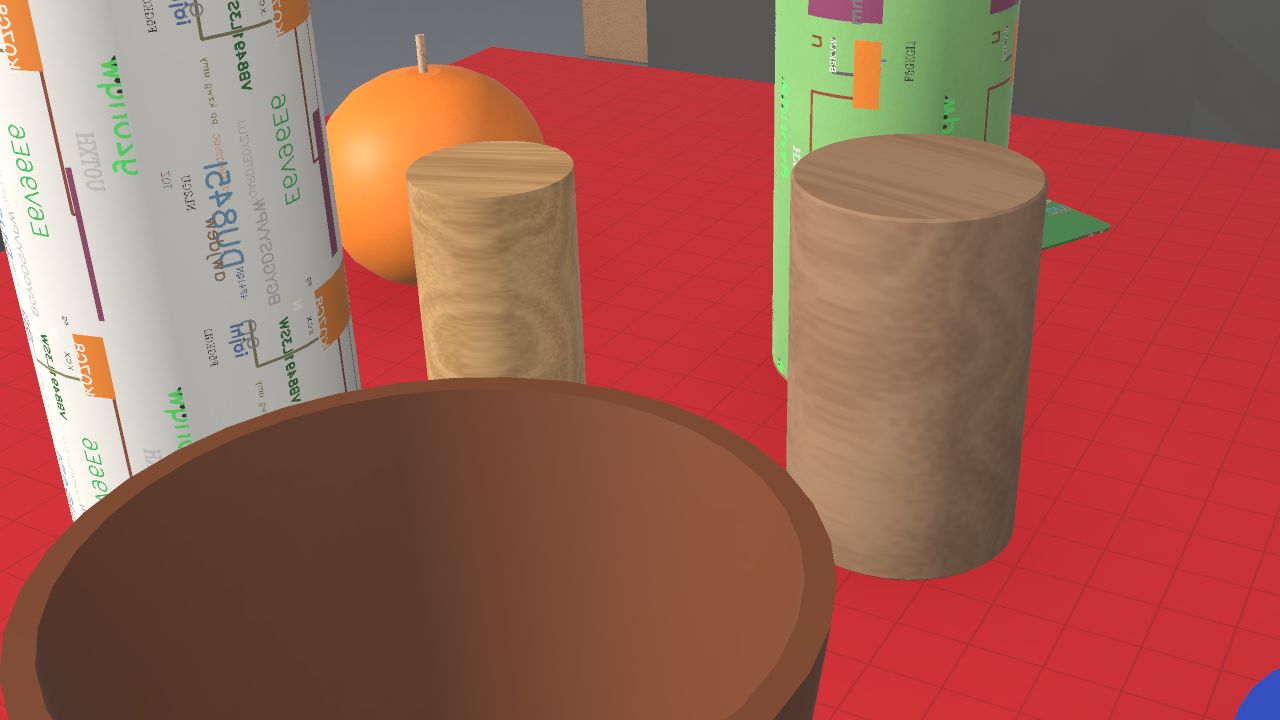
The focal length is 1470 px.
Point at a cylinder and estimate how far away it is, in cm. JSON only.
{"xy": [912, 346], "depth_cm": 26.4}
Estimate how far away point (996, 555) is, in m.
0.29
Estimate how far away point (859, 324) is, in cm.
26.6
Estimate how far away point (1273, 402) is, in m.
0.35
